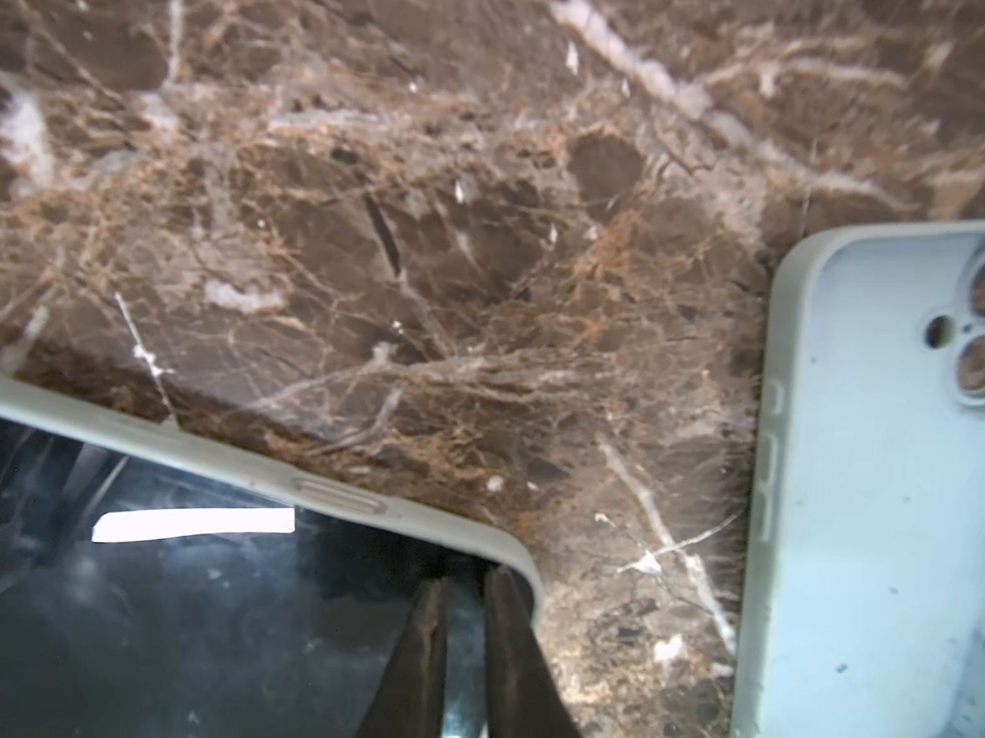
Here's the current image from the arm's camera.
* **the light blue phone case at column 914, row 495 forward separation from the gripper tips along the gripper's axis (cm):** 2.0
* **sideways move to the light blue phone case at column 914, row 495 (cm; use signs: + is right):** 11.7
